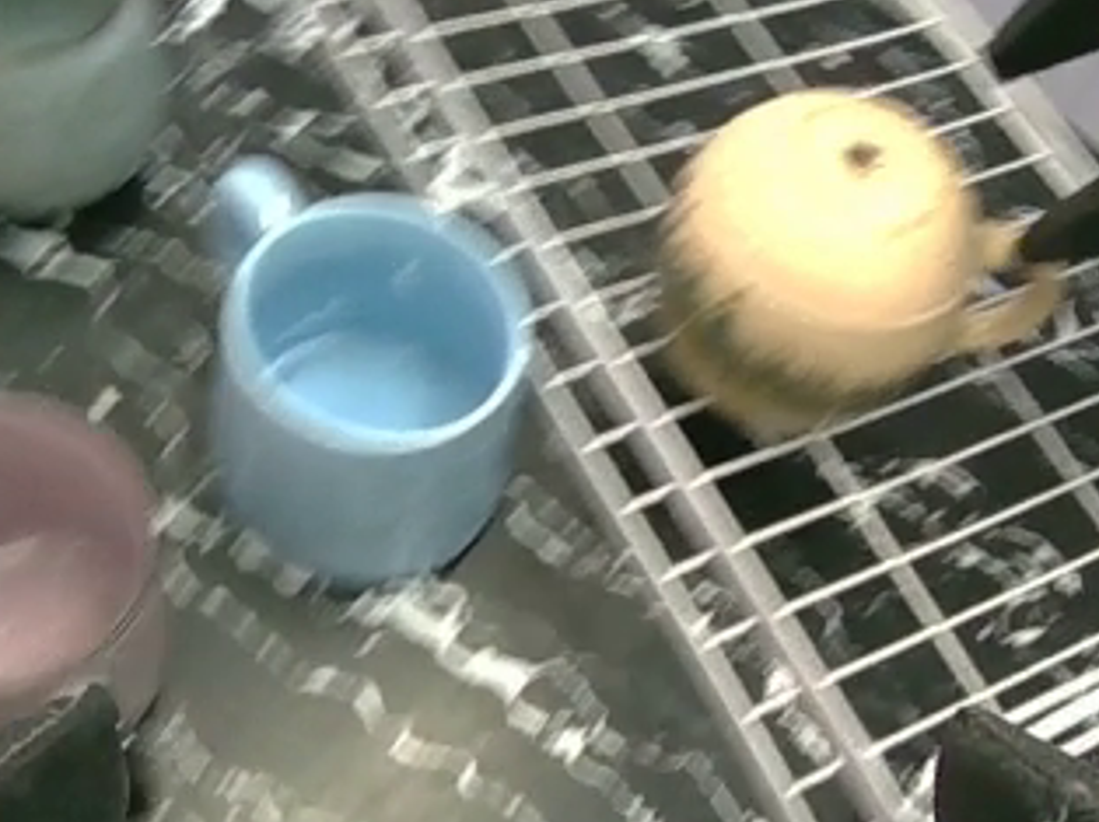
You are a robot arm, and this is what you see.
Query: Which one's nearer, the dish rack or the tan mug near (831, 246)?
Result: the tan mug
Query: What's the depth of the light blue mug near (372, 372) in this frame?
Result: 49.4 centimetres
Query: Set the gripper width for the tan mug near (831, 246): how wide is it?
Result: 10.1 centimetres
